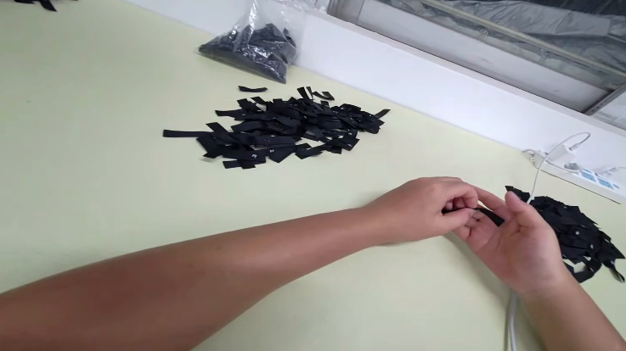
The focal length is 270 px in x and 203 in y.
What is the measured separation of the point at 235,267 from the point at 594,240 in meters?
0.50

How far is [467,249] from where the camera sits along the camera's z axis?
12.31 inches

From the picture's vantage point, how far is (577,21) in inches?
19.33

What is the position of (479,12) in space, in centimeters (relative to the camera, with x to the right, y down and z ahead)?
(43.9, -59.2, 59.5)

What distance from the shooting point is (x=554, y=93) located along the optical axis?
50.9 cm

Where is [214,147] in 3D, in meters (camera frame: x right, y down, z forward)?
(-0.116, -0.049, 0.379)

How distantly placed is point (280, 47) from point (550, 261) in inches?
24.62

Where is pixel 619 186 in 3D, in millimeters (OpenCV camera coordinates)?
(671, 42, 459)

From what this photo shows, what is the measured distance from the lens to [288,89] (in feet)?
1.77

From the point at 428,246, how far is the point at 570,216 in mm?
275

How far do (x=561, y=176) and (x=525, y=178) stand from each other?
0.12 m

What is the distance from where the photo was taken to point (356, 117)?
501mm

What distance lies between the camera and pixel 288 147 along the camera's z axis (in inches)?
15.94

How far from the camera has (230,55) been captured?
0.54 metres

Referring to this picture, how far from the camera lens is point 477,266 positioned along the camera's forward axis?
299mm

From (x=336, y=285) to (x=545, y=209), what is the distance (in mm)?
357

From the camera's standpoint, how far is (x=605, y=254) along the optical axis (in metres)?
0.34
